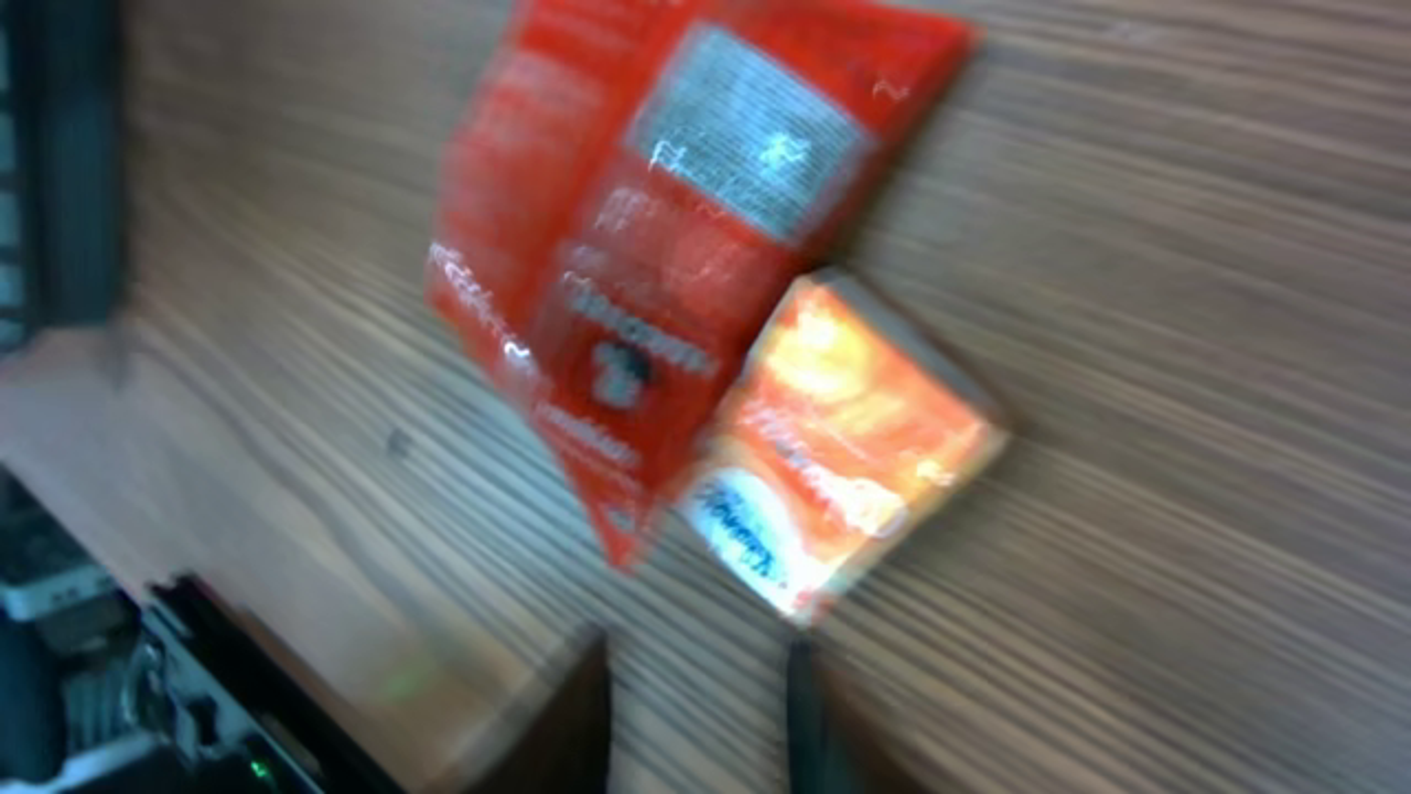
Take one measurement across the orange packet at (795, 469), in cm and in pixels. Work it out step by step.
Physical span ≈ 7.6 cm
Edges: (713, 552), (925, 339)
Span in the image = √((925 - 713)² + (552 - 339)²) = 301 px
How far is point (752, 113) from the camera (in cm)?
15.7
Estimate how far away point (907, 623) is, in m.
0.19
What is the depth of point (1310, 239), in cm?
13.6
